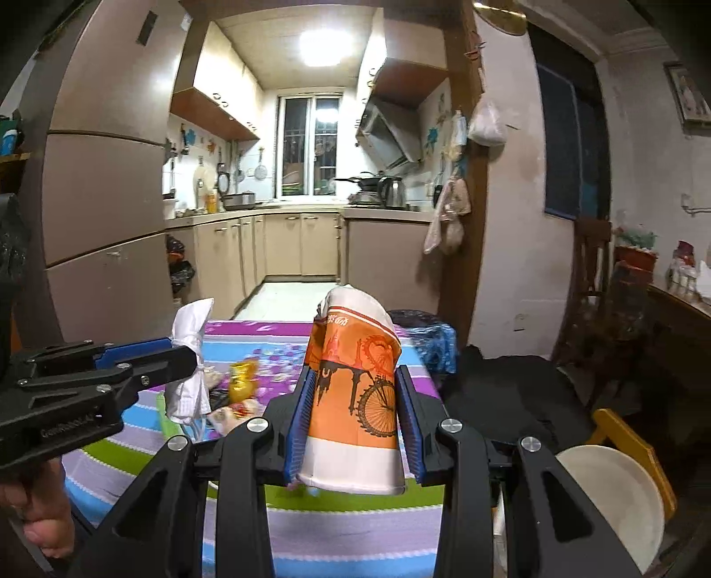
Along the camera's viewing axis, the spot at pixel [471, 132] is 87.4 cm out.
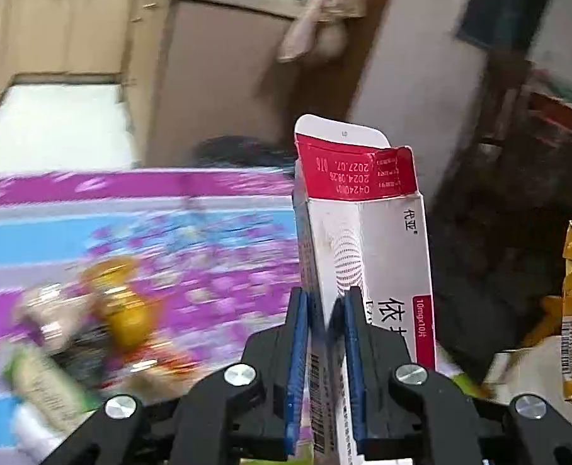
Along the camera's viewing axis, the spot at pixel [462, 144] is 159.8 cm out.
